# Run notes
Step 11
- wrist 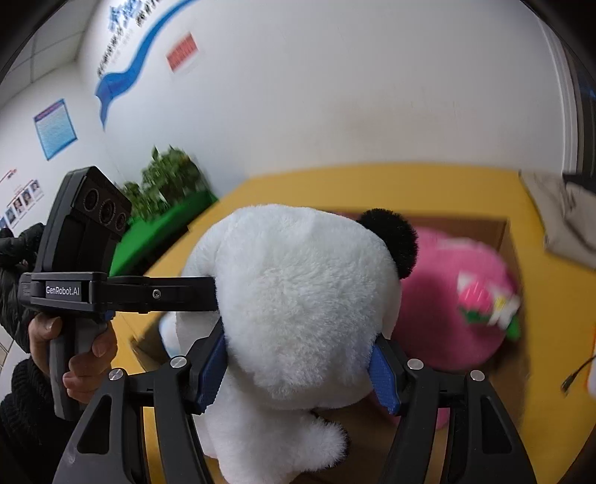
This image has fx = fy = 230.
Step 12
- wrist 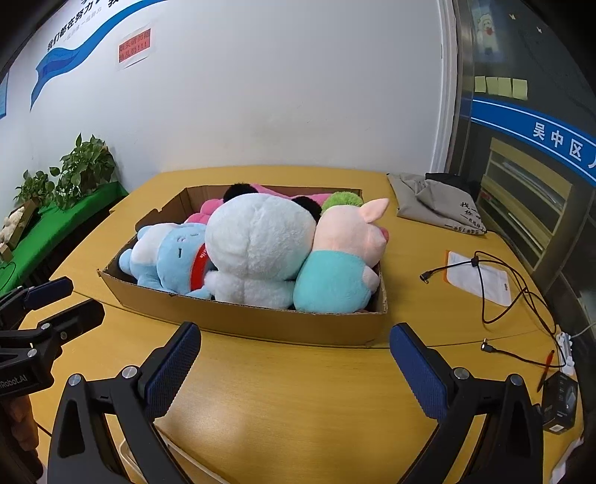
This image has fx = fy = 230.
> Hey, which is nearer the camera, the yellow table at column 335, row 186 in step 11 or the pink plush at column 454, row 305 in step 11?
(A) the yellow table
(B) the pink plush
(B) the pink plush
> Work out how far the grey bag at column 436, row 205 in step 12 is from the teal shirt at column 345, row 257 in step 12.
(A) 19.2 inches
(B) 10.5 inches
(A) 19.2 inches
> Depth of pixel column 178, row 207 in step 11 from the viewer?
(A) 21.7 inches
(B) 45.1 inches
(B) 45.1 inches
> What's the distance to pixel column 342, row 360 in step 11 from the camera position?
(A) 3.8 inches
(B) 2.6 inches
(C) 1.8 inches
(A) 3.8 inches
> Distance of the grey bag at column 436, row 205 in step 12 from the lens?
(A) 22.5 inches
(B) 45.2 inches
(A) 22.5 inches
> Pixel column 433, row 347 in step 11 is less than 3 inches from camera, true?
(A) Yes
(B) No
(B) No
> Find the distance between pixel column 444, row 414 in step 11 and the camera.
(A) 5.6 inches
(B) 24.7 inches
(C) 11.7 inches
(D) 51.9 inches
(A) 5.6 inches
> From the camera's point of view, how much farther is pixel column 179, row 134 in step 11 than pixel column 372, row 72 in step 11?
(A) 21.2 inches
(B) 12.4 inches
(A) 21.2 inches
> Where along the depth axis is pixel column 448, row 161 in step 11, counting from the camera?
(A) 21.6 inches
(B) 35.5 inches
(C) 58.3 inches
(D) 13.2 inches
(A) 21.6 inches
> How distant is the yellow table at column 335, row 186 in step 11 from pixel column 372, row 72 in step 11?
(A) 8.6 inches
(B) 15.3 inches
(B) 15.3 inches
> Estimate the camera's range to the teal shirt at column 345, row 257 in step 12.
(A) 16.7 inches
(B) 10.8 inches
(B) 10.8 inches
